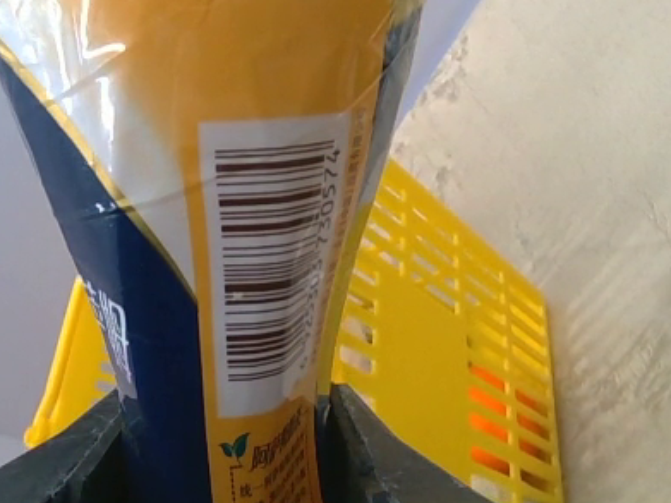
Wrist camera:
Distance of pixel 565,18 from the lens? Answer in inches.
I'd say 22.9 inches.
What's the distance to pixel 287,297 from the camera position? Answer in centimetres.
Close to 8.2 centimetres.
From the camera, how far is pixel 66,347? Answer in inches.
That's 19.5 inches.
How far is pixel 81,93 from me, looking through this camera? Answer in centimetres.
Somewhere near 6.9 centimetres.
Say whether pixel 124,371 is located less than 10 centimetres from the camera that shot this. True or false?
true
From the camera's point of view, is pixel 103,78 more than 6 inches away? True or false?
false
